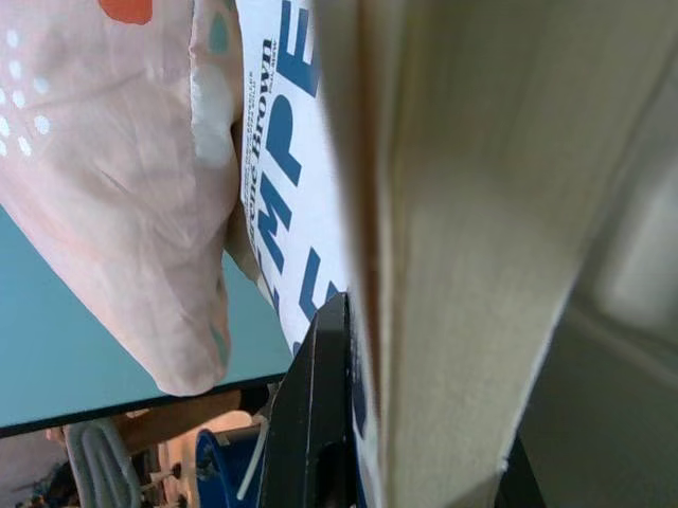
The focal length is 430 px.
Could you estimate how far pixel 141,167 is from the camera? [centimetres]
about 20.3 cm
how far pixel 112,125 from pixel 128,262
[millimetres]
about 68 mm
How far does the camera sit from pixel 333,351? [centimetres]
about 8.1 cm
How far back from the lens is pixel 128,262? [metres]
about 0.216 m
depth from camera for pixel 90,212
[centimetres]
about 20.3 cm
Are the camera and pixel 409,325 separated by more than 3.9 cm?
yes
